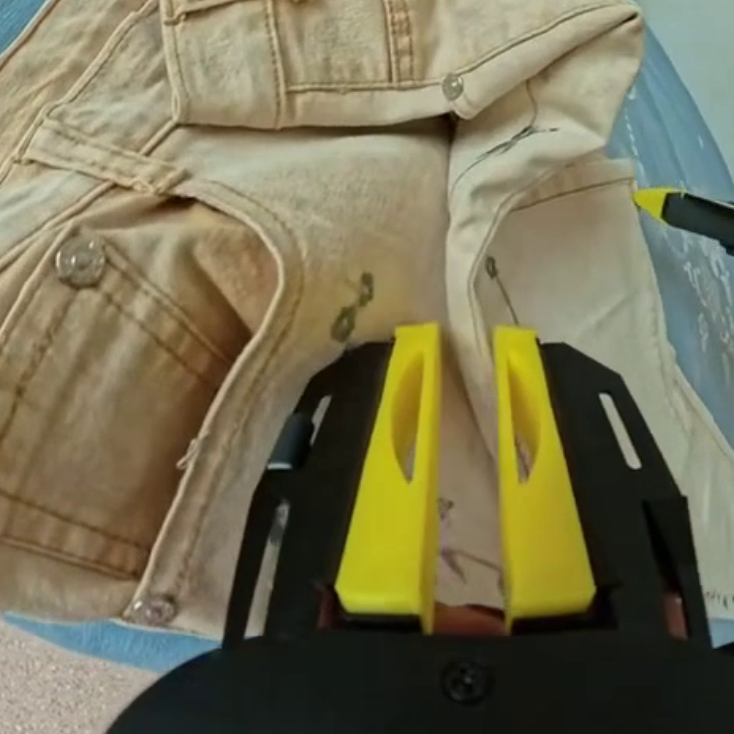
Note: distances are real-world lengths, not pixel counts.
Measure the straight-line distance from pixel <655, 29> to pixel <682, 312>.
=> Looks like 64.6 cm.
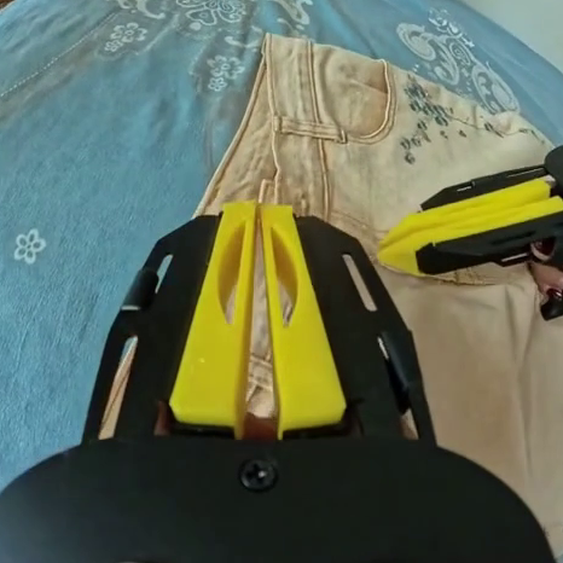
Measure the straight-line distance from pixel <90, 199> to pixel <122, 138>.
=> Looks like 6.1 cm.
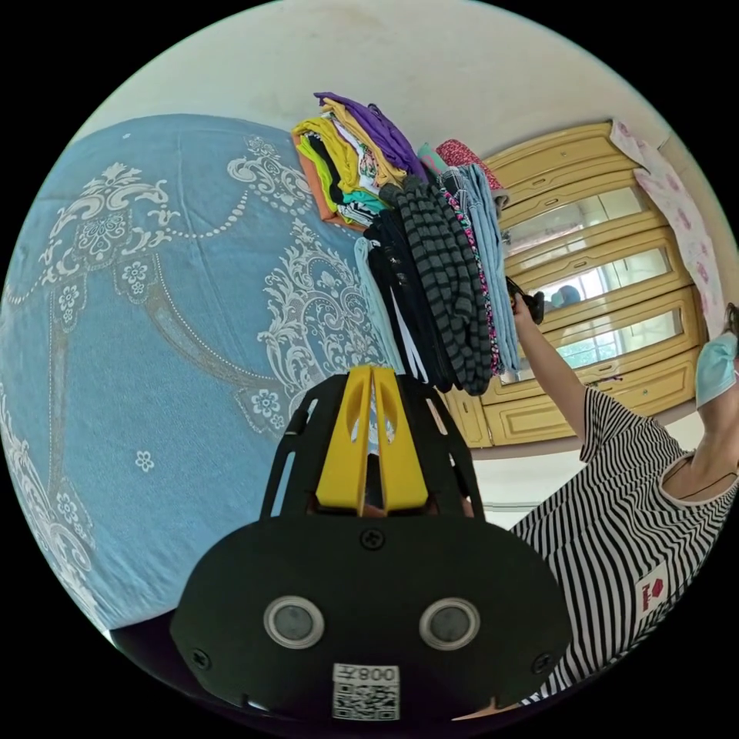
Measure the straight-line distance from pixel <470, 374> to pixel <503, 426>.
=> Looks like 201.5 cm.
